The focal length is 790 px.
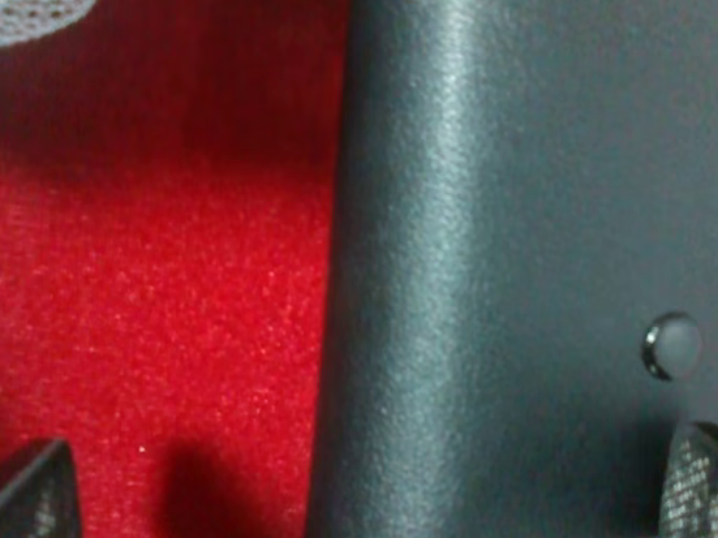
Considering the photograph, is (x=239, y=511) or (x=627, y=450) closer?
(x=627, y=450)

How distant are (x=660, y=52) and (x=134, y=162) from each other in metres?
0.089

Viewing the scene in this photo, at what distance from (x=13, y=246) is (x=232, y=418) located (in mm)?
50

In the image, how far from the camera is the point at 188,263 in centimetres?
14.6

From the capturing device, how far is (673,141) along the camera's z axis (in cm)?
11.6

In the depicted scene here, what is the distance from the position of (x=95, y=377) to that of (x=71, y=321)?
0.011m

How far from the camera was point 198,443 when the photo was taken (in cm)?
14.8

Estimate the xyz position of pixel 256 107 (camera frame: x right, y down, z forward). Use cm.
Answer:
(-1.9, -2.9, 14.5)

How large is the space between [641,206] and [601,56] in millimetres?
22

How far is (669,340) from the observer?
0.117 meters

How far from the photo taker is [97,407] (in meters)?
0.146

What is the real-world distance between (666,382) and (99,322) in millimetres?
97

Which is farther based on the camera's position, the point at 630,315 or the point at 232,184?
the point at 232,184

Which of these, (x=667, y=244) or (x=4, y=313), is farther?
(x=4, y=313)

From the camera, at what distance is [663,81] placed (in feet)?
0.376

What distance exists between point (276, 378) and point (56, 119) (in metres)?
0.061

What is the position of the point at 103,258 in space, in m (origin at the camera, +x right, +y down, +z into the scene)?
(-0.046, -0.002, 0.144)

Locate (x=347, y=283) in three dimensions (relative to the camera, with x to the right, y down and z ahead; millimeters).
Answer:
(-2, 2, 122)

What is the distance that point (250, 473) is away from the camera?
5.88 inches

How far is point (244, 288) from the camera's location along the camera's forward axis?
0.147 meters

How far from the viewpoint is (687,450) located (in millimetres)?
109
